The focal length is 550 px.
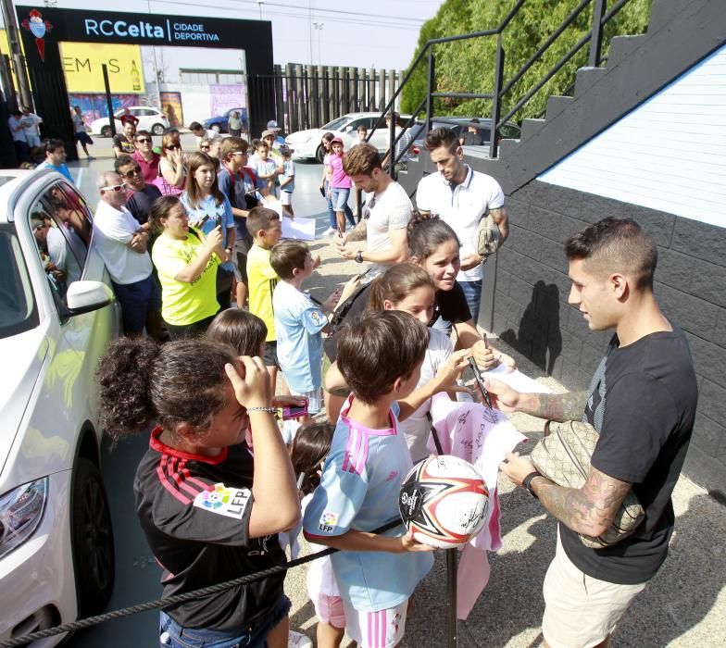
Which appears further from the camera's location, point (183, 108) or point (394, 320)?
point (183, 108)

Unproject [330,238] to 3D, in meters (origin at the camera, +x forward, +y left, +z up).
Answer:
(10.52, 0.63, 1.63)

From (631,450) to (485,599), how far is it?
1.64m

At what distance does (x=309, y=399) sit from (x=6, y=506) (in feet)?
6.92

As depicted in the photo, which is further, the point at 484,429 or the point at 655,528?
the point at 484,429

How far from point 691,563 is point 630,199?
7.78 ft

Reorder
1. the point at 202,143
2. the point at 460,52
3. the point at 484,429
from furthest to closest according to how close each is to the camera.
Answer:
the point at 460,52 → the point at 202,143 → the point at 484,429

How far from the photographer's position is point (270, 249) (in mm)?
4133

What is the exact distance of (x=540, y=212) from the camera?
494 centimetres

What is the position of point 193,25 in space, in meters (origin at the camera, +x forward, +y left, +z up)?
(18.45, 5.68, 9.98)

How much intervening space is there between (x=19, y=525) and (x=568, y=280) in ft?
13.5

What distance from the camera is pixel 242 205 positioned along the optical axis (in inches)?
277

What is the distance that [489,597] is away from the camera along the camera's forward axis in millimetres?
2793

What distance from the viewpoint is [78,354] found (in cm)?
308

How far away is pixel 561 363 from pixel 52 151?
7216 millimetres

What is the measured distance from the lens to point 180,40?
18375 mm

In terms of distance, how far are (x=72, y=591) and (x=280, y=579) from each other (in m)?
1.06

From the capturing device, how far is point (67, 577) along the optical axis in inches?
88.9

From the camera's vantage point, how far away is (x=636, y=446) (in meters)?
1.53

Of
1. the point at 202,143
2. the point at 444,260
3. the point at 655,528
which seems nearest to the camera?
the point at 655,528

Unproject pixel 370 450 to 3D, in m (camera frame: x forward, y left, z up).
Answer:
(1.74, -0.02, -0.40)

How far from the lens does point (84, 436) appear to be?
2.84 meters
